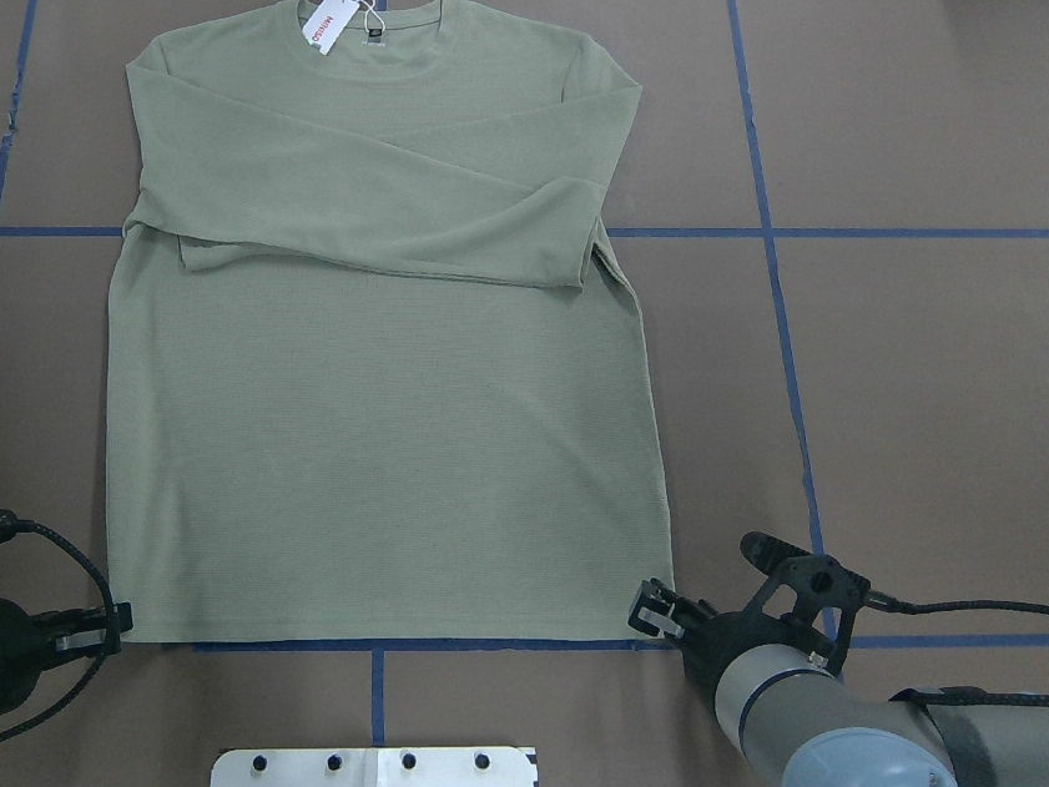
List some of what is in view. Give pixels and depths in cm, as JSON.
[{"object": "white hang tag", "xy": [328, 21], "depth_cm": 98.2}]
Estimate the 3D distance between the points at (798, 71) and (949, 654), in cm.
61.3
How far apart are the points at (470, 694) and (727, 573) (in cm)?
25.6
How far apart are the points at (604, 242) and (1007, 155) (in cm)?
46.2
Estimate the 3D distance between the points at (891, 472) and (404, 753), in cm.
51.5
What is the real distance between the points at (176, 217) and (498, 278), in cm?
33.0
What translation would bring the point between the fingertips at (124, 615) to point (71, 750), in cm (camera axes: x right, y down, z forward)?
-5.3, 12.2, 3.0
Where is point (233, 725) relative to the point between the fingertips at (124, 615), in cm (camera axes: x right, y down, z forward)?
8.0, 10.4, 3.8
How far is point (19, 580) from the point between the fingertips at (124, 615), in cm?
13.9
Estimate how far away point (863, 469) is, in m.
0.82
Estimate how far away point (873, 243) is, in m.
0.90
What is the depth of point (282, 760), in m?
0.71
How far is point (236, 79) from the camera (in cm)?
96.6
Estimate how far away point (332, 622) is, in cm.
75.9
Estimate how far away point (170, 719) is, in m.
0.73
